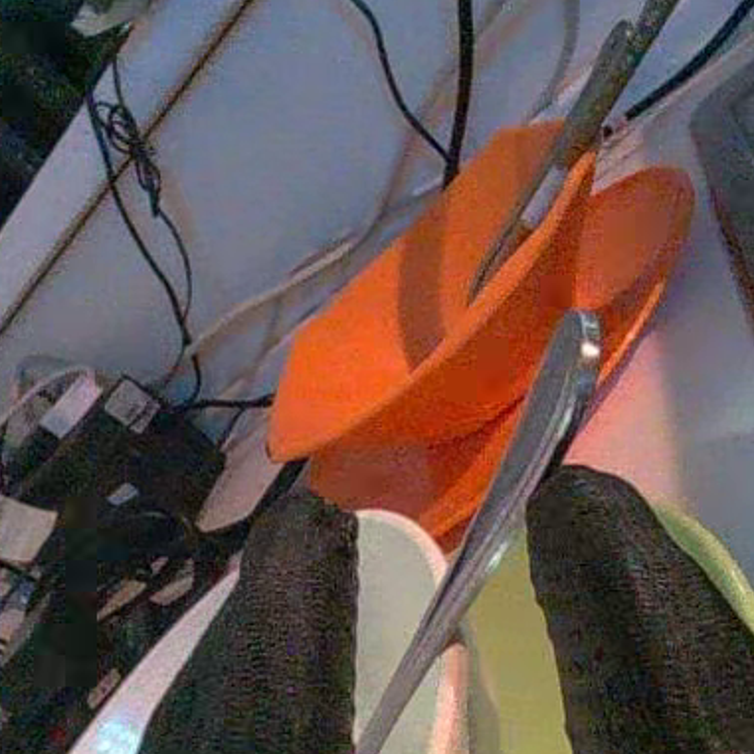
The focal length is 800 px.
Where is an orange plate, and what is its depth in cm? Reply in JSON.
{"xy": [396, 394], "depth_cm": 25.9}
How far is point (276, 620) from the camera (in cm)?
7.2
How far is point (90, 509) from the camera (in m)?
0.56
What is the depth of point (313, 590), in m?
0.08
